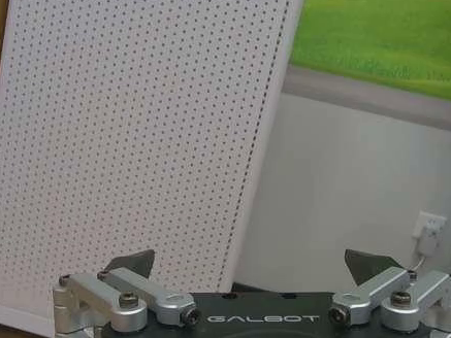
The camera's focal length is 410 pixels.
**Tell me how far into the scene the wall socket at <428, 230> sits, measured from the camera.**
Maybe 1219 millimeters.

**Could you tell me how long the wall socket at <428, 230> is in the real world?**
It comes to about 128 millimeters.

